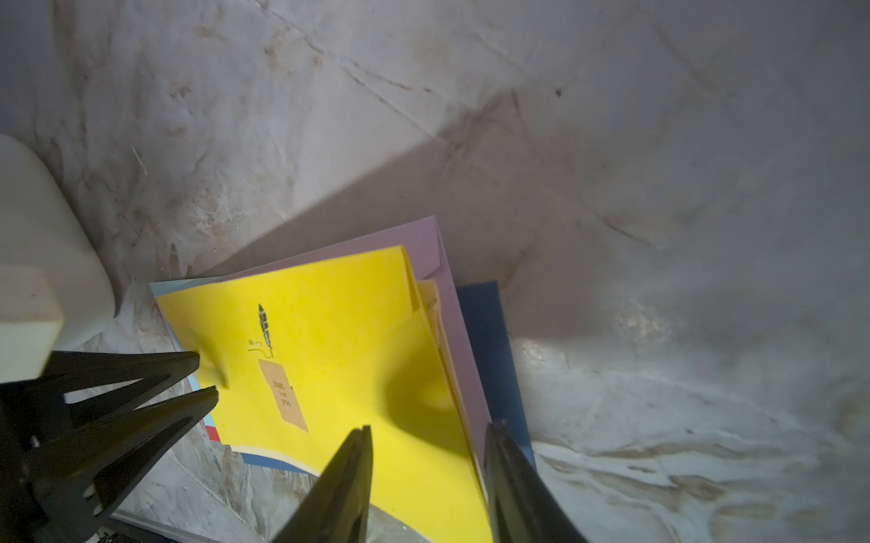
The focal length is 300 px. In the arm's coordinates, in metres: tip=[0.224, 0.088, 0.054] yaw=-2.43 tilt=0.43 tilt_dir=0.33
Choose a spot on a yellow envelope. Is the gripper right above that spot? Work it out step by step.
Yellow envelope: at (312, 340)
Spot straight below the gripper: (468, 365)
Offset right in the picture ≈ -0.059 m
Offset up in the picture ≈ 0.013 m
Picture right, in the arm's axes = (cos(yaw), sin(yaw)) = (cos(-2.43), sin(-2.43)) = (-0.757, -0.653)
Picture up, in the arm's axes = (-sin(yaw), cos(yaw)) = (0.653, -0.757)
Move = offset right × picture right + offset up × picture up = -0.059 × (-0.757, -0.653) + 0.013 × (0.653, -0.757) = (0.053, 0.029) m
Target = tip + move = (0.224, 0.088) + (0.053, 0.029) = (0.277, 0.117) m
Distance to move = √(0.053² + 0.029²) = 0.060 m
Lined up (within 0.02 m)? 0.060 ≥ 0.02, so no
